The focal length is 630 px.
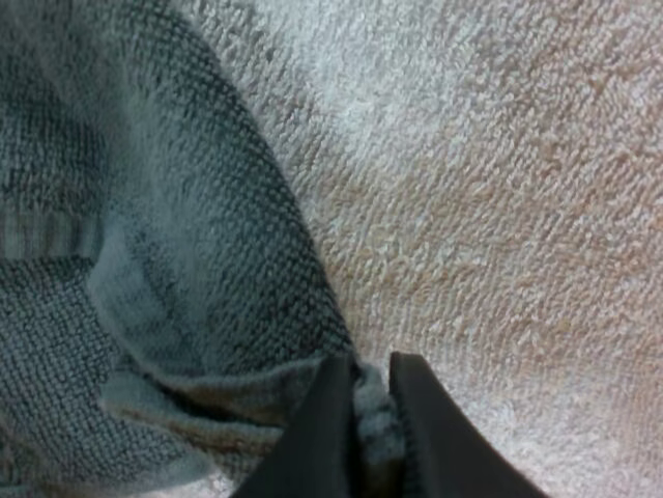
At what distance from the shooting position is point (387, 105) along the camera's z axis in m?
0.17

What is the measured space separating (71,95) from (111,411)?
3.10 inches

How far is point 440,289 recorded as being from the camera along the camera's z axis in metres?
0.18

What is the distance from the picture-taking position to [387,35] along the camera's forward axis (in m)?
0.16

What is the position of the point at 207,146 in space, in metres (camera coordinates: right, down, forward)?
(-0.030, -0.025, 0.142)

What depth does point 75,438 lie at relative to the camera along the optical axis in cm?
16.6

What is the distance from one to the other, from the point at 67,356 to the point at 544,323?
0.13 meters

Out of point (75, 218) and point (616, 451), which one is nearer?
point (75, 218)

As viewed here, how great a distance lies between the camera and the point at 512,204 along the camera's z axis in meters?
0.17

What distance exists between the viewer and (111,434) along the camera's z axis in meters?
0.17

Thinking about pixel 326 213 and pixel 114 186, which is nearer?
pixel 114 186

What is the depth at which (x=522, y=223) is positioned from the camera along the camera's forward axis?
17.5cm

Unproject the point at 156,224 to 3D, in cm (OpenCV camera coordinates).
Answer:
(-4.3, -0.8, 15.0)

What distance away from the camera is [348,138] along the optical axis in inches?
6.78

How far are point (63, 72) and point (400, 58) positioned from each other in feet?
0.27

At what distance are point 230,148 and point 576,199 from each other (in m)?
0.09

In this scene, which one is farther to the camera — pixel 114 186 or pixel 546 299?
pixel 546 299

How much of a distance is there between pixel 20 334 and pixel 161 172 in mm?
58

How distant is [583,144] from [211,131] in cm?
9.8

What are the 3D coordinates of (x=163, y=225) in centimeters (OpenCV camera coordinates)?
(-4.2, -0.8, 15.0)

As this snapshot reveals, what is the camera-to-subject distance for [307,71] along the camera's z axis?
0.17 meters
